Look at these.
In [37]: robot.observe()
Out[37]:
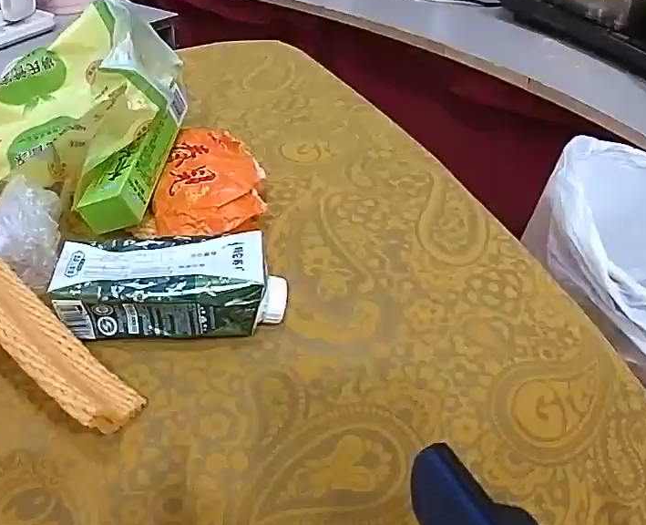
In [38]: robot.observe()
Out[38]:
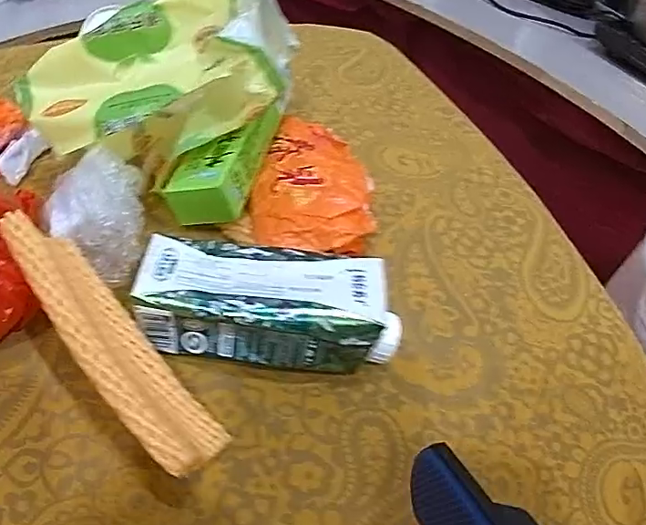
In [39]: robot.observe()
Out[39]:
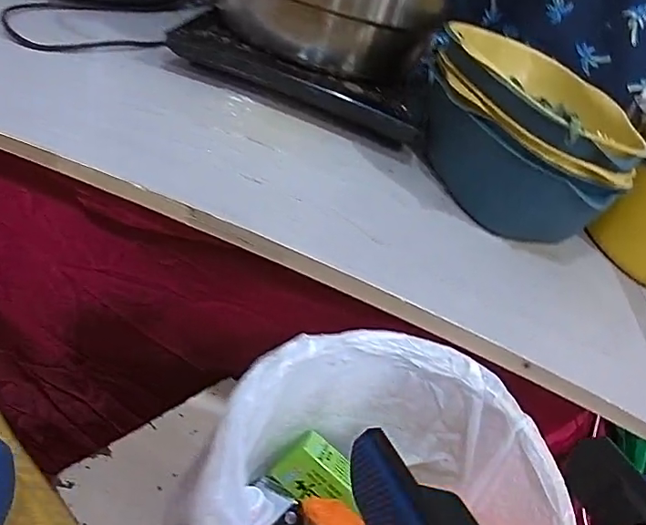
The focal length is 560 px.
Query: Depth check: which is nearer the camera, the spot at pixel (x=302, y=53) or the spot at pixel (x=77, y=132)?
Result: The spot at pixel (x=77, y=132)
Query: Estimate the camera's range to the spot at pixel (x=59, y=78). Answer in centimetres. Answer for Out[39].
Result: Roughly 48.0 centimeters
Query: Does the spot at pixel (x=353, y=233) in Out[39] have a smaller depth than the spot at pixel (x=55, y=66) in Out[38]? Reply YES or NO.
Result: NO
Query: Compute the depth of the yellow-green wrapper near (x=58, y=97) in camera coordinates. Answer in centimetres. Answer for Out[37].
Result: Roughly 34.6 centimeters
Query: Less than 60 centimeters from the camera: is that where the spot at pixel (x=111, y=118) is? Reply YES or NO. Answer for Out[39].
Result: YES
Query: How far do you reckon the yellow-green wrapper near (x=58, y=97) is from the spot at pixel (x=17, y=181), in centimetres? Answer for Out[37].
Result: Roughly 6.9 centimeters
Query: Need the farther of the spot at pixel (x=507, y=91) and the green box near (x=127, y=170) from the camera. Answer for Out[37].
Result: The spot at pixel (x=507, y=91)
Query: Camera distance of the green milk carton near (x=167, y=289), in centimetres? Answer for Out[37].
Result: Roughly 29.0 centimeters
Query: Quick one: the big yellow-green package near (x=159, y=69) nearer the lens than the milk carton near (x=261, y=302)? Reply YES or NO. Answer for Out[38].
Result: NO
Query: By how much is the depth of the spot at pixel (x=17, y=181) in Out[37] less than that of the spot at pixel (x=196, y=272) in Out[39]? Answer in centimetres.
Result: 21.4 centimeters
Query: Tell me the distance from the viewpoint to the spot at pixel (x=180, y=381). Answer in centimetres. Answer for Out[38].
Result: Roughly 26.9 centimeters
